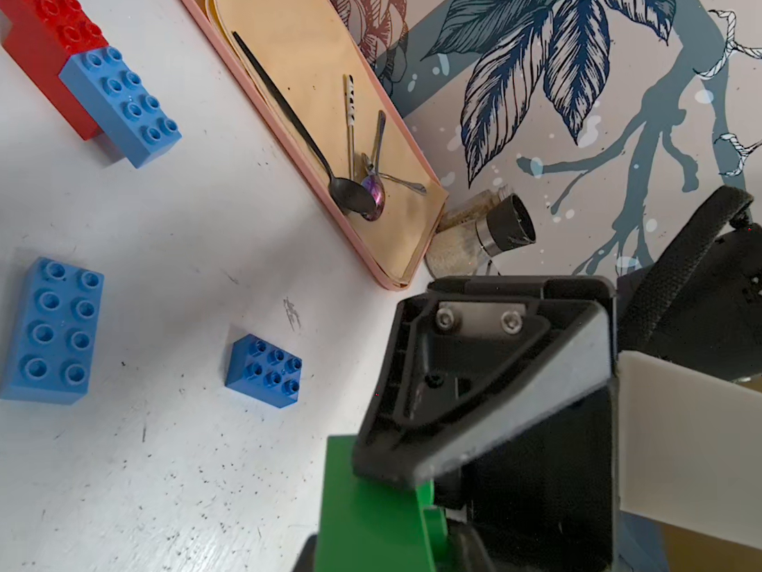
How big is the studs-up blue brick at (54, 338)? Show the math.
Physical size ≈ 6.6 cm
Opposite edges: (40, 401), (71, 265)
Apparent size = √((71 - 40)² + (401 - 265)²) = 139 px
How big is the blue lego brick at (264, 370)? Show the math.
Physical size ≈ 5.0 cm
Opposite edges: (231, 357), (299, 385)
Apparent size = √((299 - 231)² + (385 - 357)²) = 74 px
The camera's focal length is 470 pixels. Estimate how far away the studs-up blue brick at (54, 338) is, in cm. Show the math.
Distance = focal length · physical size / apparent size = 470 · 6.6 / 139 = 22.3 cm
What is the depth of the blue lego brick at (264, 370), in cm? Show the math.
Distance = focal length · physical size / apparent size = 470 · 5.0 / 74 = 31.8 cm
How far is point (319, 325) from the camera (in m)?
0.408
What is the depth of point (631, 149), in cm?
64.3
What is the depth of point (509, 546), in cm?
14.8
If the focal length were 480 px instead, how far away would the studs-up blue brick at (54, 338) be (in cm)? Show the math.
Distance = focal length · physical size / apparent size = 480 · 6.6 / 139 = 22.8 cm
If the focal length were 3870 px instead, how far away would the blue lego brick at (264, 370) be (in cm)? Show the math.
Distance = focal length · physical size / apparent size = 3870 · 5.0 / 74 = 261.5 cm
